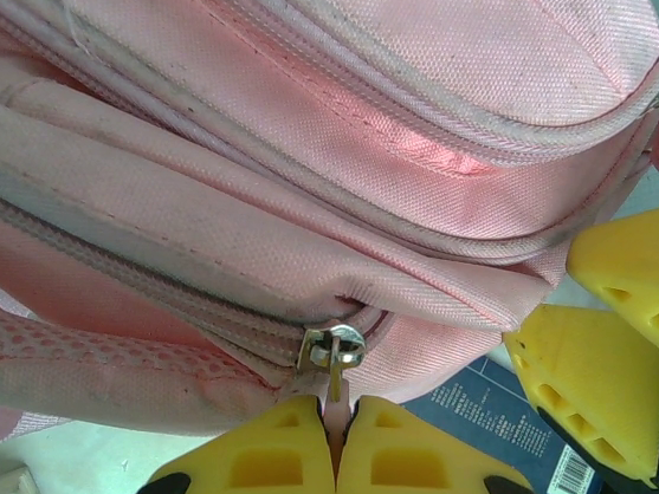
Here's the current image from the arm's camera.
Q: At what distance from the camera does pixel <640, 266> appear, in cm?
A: 10.5 cm.
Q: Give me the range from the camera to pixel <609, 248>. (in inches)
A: 4.4 in.
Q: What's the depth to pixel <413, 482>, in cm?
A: 7.1 cm.
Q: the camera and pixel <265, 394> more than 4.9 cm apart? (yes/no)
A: Yes.
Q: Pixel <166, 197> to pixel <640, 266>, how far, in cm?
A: 10.3 cm.
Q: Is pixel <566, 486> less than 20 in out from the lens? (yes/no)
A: Yes.
